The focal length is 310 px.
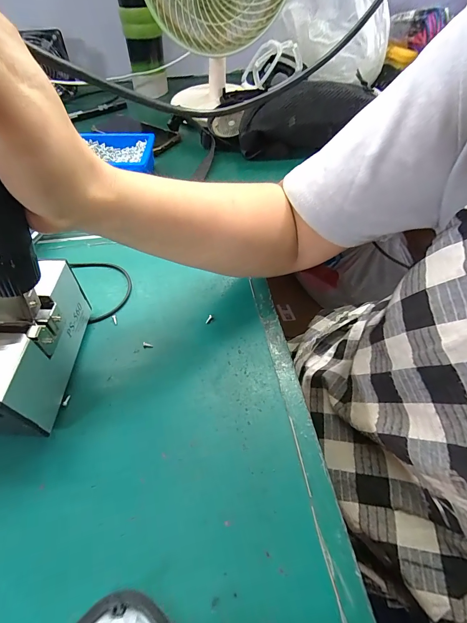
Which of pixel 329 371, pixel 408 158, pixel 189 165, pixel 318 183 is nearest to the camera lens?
pixel 408 158

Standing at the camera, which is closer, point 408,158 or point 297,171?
point 408,158

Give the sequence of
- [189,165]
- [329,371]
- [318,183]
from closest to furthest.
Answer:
[318,183], [329,371], [189,165]

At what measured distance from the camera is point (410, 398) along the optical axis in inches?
11.16

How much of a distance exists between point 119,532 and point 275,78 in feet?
2.55

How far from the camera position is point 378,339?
32.2cm

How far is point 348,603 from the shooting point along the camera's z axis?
0.21 metres

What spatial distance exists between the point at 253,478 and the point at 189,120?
0.59 m

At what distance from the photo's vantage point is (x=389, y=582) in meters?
0.37

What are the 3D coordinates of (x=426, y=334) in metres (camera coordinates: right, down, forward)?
(0.145, 0.016, 0.254)

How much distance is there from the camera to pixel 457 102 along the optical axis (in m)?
0.19

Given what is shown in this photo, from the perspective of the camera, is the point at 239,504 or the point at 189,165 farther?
the point at 189,165

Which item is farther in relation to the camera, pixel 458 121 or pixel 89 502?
pixel 89 502

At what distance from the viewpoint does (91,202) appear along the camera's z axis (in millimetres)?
152

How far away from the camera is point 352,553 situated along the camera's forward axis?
22.1cm

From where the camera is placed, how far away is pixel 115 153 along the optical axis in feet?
1.52

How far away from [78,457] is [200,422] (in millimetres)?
99

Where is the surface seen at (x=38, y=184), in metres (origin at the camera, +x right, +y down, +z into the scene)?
(-0.086, -0.056, 0.121)

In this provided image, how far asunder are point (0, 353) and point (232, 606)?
0.708ft

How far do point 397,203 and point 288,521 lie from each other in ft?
0.80

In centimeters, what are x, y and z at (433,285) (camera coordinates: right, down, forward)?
(14.8, -2.2, 24.7)

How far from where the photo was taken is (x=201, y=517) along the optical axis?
0.22 metres

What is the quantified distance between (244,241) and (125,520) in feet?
0.72
